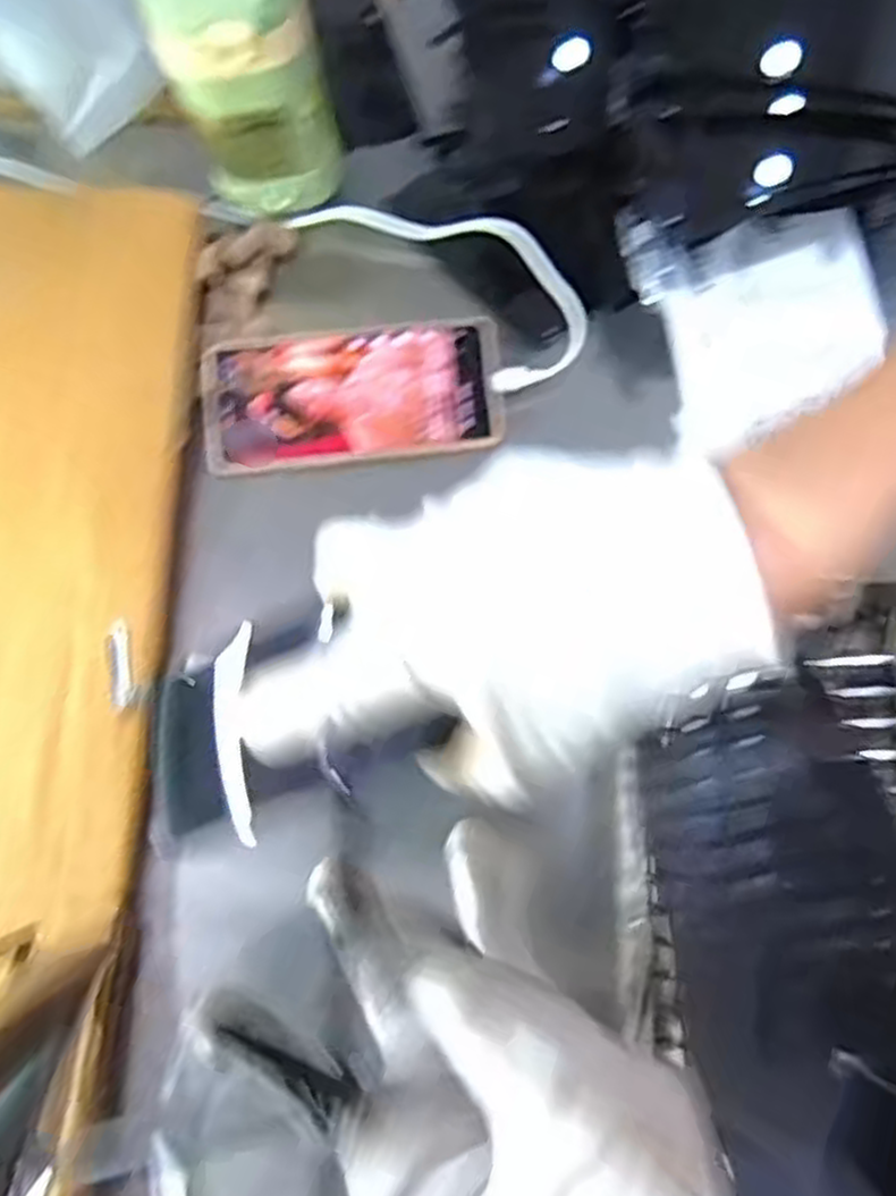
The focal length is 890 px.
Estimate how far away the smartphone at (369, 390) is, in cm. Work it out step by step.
Edge pixels: (202, 411), (490, 382)
Real span parallel to the image plane ≈ 16.4 cm
Span in pixels = √((490 - 202)² + (411 - 382)²) = 289 px
Depth = focal length × real span / span in pixels = 890 × 16.4 / 289 = 50.5 cm
